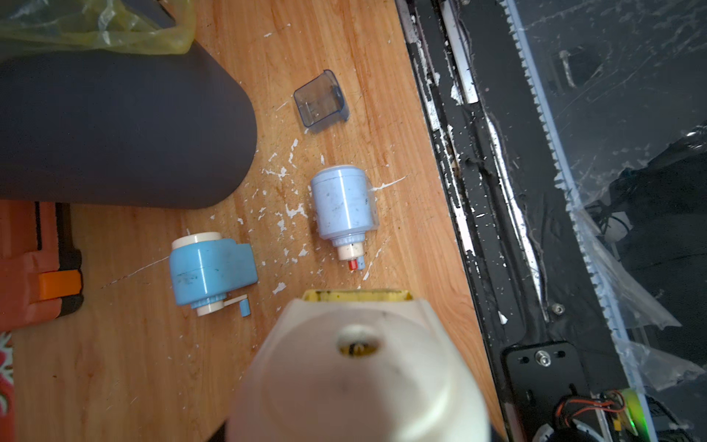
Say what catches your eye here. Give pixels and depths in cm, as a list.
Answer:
- shavings [298, 210]: 32.5 cm

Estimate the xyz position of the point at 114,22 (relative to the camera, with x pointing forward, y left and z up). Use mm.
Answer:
(155, 153, 112)

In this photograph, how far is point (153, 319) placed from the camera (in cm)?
35.2

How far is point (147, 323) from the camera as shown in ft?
1.160

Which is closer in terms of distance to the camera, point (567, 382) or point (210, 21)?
point (567, 382)

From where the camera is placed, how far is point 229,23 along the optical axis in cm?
36.9

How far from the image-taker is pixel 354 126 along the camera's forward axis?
320 millimetres

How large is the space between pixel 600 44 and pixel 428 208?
0.252 meters

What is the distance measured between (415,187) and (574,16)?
254 mm

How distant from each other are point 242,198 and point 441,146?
0.882 feet

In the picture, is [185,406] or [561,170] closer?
[561,170]

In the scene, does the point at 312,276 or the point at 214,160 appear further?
the point at 312,276

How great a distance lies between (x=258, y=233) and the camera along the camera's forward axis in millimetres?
333

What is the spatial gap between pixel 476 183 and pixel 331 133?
187 mm

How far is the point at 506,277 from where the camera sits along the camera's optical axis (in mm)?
275

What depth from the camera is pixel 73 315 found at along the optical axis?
1.241ft

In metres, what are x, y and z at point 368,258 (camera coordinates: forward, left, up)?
(0.303, -0.013, -0.050)

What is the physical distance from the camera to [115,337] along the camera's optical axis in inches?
14.25
